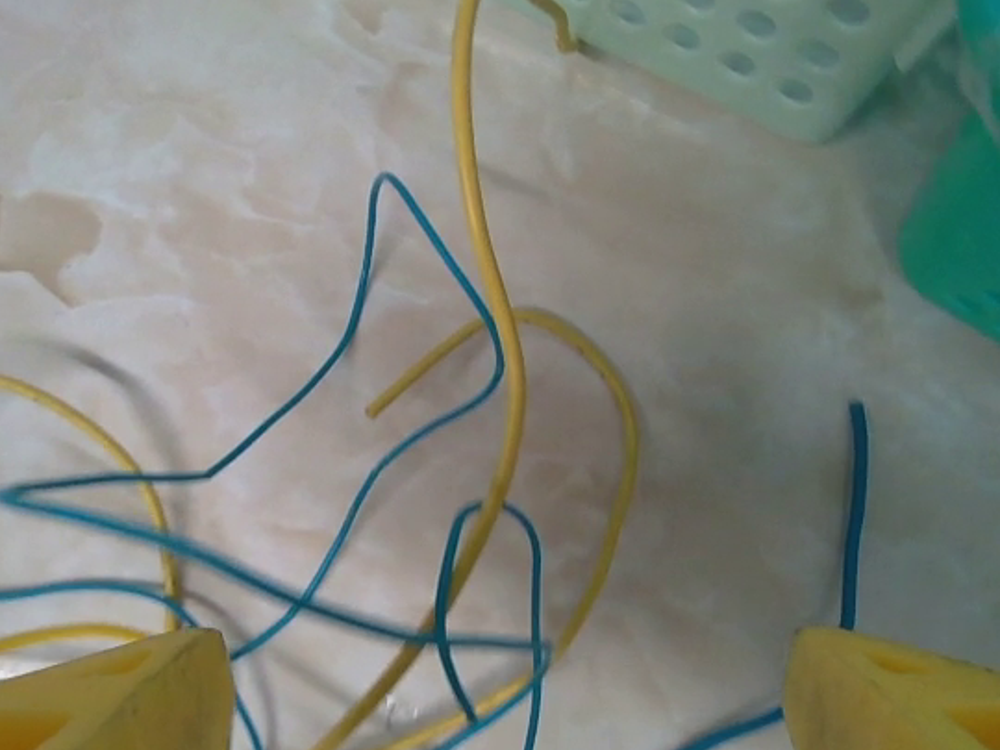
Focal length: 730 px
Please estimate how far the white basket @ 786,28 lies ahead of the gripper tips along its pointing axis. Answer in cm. 10.1 cm
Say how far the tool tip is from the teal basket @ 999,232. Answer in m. 0.117 m
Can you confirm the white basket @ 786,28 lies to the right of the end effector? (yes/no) yes
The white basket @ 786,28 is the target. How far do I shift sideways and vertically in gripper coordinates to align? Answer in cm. 5.9 cm to the right and 7.5 cm up
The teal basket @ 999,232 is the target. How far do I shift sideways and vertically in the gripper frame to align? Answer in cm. 9.0 cm to the right and 4.1 cm up
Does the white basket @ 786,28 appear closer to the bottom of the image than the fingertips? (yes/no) no
